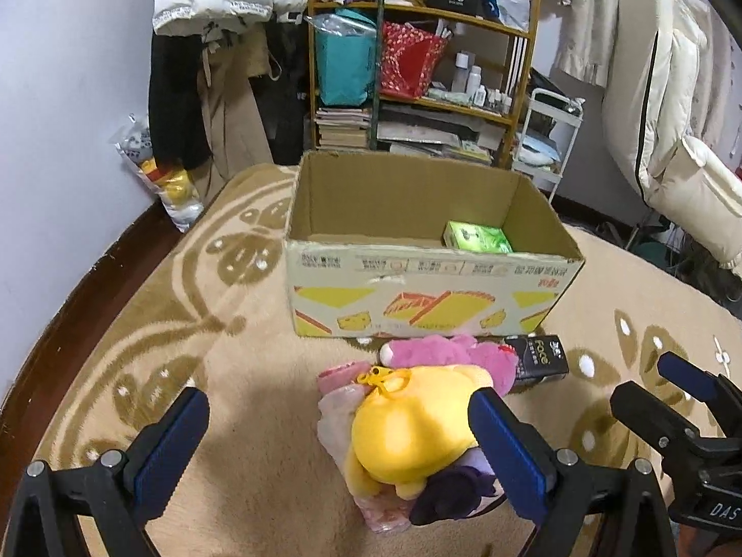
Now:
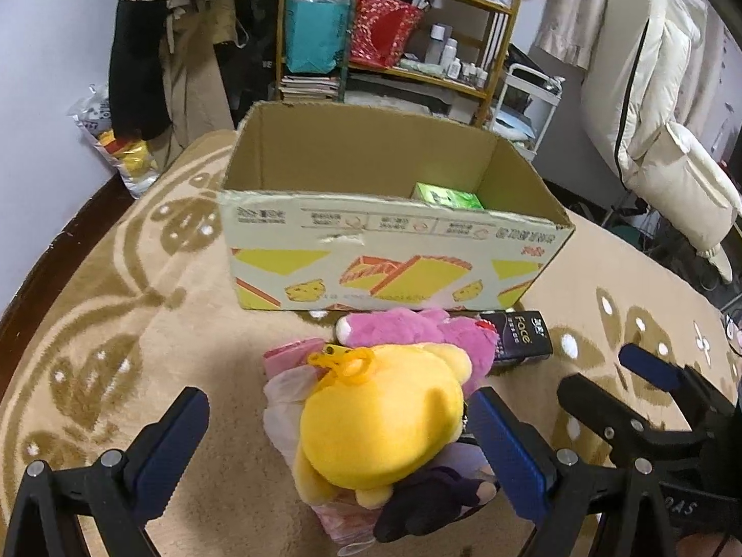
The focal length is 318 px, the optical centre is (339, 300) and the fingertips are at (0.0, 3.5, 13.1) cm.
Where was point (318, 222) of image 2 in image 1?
[367, 266]
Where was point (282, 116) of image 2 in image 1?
[328, 166]
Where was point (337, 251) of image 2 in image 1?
[382, 289]
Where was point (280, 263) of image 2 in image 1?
[334, 299]
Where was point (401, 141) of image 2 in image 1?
[434, 185]
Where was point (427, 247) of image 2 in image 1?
[456, 284]
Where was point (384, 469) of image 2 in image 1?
[418, 465]
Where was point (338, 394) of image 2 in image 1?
[383, 406]
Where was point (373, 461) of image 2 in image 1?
[410, 459]
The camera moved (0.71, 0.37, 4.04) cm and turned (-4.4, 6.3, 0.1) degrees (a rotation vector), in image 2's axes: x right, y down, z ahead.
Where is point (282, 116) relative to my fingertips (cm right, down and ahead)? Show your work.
In image 1: (328, 166)
Lens distortion: too large to triangulate
Estimated depth ≈ 24.1 cm
Right of the camera ≈ -5.0 cm
Down from the camera ≈ -16.0 cm
From the fingertips = (right, down, depth) − fingertips = (-5.0, -16.0, 24.1) − (0.0, 3.5, 13.1) = (-5.0, -19.5, 11.0) cm
Is that point where the fingertips would close? no
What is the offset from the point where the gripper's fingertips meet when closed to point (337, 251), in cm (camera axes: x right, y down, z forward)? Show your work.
In image 1: (382, 289)
Lens distortion: small
Corrected for the turn = (382, 289) rotated by (4.4, -6.3, -0.1) degrees = (347, 265)
Disparity in y = 265 − 251 = 14 px
Pixels from centre = 265 − 300 = -35 px
Depth = (focal length × move down − pixels from centre × move ahead) ÷ disparity = (318 × 0.37 − (-35) × 4.04) ÷ 14 = (117.66 − (-141.4)) ÷ 14 = 259.06 ÷ 14 = 18.5 cm
Right of the camera = (x − centre x) × depth ÷ focal length = (337 − 339) × 18.5 ÷ 318 = -0.1 cm
Down from the camera = (y − centre y) × depth ÷ focal length = (251 − 300) × 18.5 ÷ 318 = -2.9 cm
From the fingertips = (right, down, depth) − fingertips = (-0.1, -2.9, 18.5) − (0.0, 3.5, 13.1) = (-0.1, -6.4, 5.4) cm
Is that point where the fingertips would close? no
